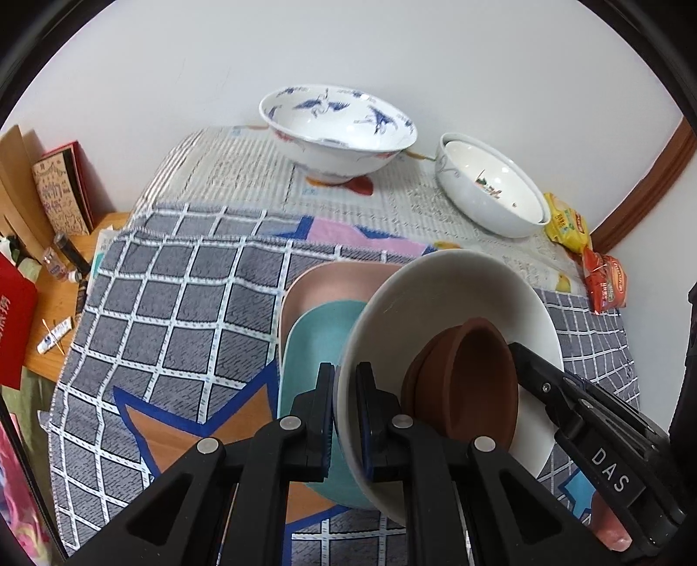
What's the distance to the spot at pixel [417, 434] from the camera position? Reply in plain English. From the lens, the spot at pixel [417, 434] is about 7.1 centimeters away.
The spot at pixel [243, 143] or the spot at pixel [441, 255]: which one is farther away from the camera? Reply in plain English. Of the spot at pixel [243, 143] and the spot at pixel [441, 255], the one farther from the camera is the spot at pixel [243, 143].
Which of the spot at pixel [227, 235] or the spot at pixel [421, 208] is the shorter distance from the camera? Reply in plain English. Between the spot at pixel [227, 235] and the spot at pixel [421, 208], the one closer to the camera is the spot at pixel [227, 235].
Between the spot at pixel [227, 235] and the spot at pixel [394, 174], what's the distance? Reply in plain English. Straight-line distance, the spot at pixel [227, 235] to the spot at pixel [394, 174]: 24.0 centimeters.
